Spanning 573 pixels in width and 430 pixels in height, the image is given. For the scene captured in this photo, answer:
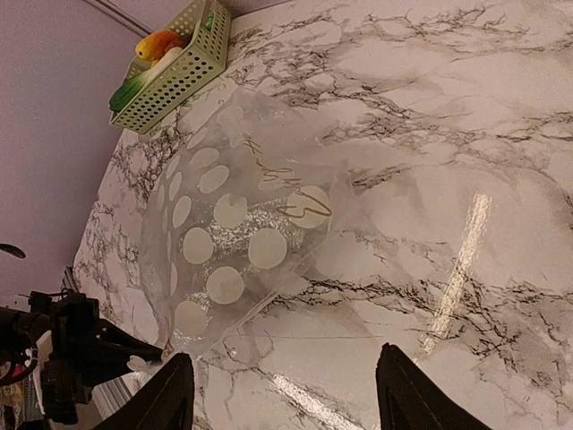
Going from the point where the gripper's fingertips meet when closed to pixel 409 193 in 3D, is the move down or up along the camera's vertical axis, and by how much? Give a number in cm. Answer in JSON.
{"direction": "up", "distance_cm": 6.8}

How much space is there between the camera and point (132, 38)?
74.7cm

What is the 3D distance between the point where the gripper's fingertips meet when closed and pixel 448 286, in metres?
0.164

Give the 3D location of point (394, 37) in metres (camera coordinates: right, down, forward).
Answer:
(0.130, -0.197, 0.292)

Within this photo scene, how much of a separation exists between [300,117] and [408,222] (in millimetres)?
178

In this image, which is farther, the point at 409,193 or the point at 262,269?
the point at 409,193

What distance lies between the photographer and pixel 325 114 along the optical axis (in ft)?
1.053

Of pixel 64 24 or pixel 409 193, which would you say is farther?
pixel 64 24

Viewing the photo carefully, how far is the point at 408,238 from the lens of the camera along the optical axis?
0.231 meters

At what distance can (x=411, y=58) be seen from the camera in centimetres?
27.2

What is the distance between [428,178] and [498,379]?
0.547ft

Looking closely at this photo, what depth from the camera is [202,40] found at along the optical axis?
1.448 ft

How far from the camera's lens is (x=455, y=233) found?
20.8 cm

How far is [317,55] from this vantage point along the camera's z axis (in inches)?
14.05

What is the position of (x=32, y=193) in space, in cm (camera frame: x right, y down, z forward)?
(-66.8, -5.3, 65.1)

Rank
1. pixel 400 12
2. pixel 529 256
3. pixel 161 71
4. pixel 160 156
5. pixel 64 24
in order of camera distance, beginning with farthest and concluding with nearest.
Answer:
pixel 64 24
pixel 160 156
pixel 161 71
pixel 400 12
pixel 529 256

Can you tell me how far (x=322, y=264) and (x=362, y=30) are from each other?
11.07 inches

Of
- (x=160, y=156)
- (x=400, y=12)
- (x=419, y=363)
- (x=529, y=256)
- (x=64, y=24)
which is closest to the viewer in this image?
(x=529, y=256)

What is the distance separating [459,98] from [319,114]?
0.498 feet

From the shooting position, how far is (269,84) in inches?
15.61

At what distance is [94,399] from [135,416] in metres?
0.637

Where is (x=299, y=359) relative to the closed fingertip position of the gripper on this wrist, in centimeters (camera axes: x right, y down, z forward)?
(1.7, 8.0, 16.3)

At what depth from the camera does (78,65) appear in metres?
0.660

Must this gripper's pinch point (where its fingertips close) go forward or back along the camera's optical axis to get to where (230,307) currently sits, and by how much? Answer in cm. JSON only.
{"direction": "forward", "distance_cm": 13.1}

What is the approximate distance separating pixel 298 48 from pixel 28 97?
71.5 cm

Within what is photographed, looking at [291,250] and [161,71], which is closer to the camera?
[291,250]

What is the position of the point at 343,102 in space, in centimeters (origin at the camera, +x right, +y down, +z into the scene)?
(6.9, -11.7, 31.1)
